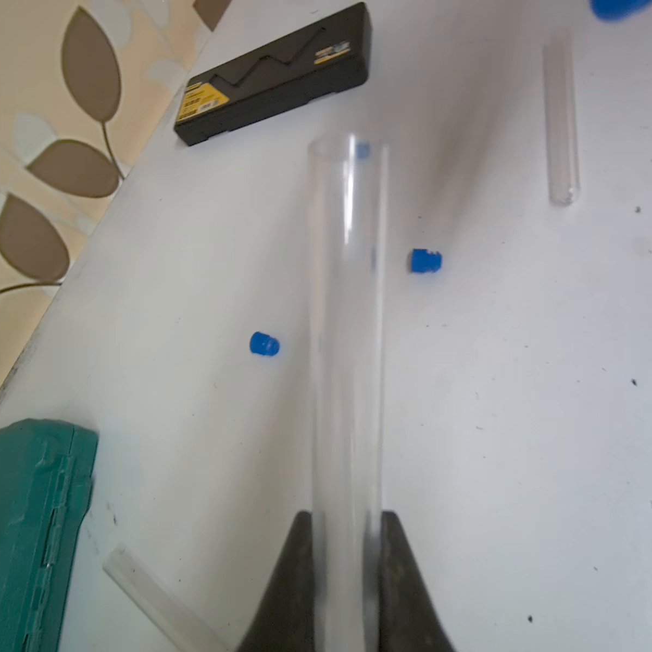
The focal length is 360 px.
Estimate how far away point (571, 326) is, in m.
0.21
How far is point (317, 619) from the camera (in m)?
0.06
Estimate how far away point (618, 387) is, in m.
0.19
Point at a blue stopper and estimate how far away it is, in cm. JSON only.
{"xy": [263, 343], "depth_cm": 28.2}
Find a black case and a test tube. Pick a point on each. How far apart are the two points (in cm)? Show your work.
Black case: at (310, 64), depth ~ 37.4 cm
Test tube: at (343, 609), depth ~ 6.5 cm
Difference across the image ~ 30.2 cm
Depth difference = 37.4 - 6.5 = 30.9 cm
Total distance = sqrt(difference across the image**2 + depth difference**2) = sqrt(30.2**2 + 30.9**2) = 43.2 cm
